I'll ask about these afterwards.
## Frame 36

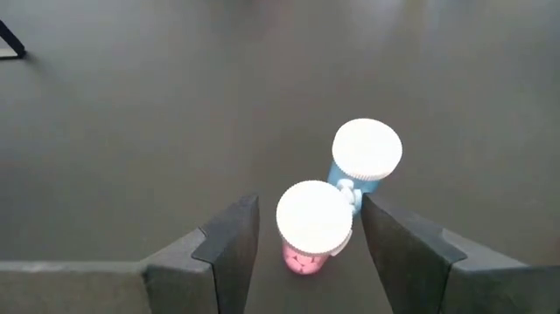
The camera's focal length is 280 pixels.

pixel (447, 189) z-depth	18 cm
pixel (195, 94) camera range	21 cm
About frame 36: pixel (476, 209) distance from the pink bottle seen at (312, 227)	13 cm
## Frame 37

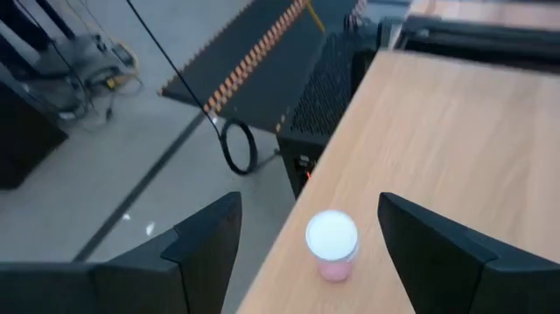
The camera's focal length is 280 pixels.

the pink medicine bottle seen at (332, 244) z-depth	14 cm
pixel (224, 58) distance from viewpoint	211 cm
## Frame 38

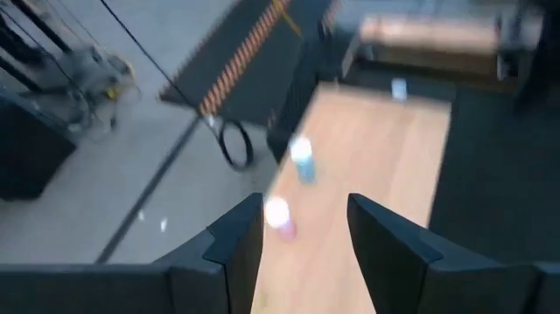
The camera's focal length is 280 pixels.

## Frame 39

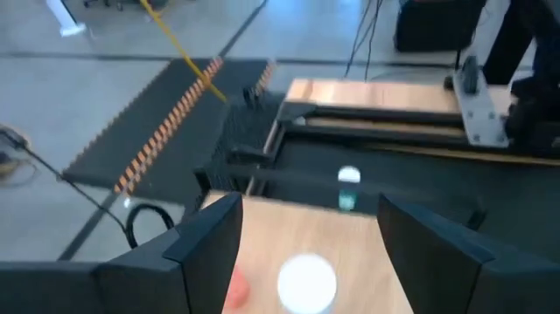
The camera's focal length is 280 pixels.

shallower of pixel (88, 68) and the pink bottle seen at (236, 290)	The pink bottle seen at (236, 290)
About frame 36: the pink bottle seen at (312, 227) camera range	10 cm
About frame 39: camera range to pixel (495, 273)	5 cm
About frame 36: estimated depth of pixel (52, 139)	19 cm
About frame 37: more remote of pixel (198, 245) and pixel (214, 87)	Pixel (214, 87)
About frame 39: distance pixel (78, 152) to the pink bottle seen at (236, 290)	215 cm
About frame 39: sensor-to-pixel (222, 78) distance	227 cm
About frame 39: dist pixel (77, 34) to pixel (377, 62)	343 cm
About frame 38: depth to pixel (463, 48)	62 cm
